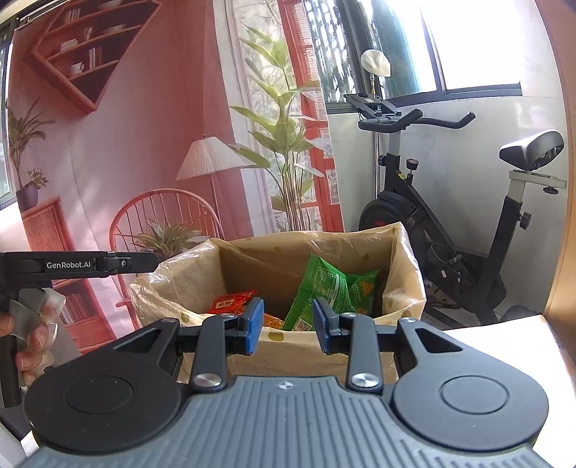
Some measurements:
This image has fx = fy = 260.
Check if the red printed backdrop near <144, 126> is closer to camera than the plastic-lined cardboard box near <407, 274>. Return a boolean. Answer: false
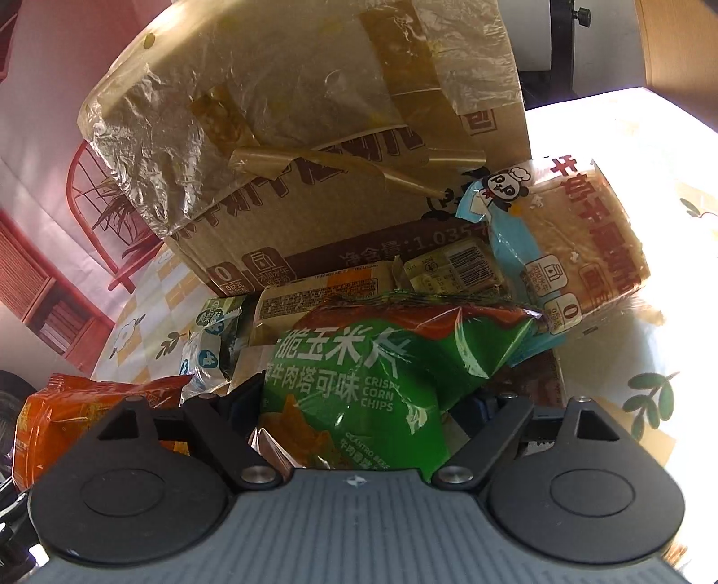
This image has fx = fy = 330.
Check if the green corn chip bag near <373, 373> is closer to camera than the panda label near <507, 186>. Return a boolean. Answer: true
